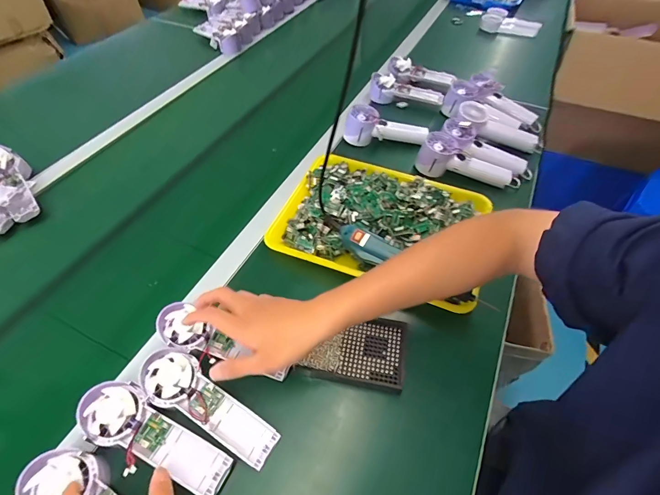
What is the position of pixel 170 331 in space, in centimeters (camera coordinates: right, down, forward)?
(-20.2, 10.7, 43.3)

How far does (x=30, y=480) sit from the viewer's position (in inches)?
13.07

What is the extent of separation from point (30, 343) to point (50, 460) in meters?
0.583

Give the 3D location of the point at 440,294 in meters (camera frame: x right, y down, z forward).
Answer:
(0.124, 0.053, 0.385)

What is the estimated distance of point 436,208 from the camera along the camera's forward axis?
53.9cm

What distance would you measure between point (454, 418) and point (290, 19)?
1196mm

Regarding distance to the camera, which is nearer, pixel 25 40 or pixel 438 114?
pixel 438 114

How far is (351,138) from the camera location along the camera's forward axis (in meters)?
0.707

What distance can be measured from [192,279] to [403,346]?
341mm

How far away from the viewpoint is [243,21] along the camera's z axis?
37.90 inches

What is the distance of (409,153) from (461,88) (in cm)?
18.5

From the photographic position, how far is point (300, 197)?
2.014 ft

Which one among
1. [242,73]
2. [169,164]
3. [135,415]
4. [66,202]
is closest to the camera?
[135,415]

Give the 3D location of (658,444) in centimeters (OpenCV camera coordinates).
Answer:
(19.1, 11.5, 19.9)

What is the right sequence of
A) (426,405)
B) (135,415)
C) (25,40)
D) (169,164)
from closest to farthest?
(135,415), (426,405), (169,164), (25,40)

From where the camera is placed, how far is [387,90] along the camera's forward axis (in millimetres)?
785

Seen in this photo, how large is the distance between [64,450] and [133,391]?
0.250 ft

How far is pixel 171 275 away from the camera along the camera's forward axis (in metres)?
0.537

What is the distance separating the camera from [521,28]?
102.1cm

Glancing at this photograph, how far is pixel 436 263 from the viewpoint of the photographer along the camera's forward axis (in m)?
0.370

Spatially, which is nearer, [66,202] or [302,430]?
[302,430]

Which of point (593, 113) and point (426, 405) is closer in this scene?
point (426, 405)

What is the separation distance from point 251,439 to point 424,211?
1.295 feet
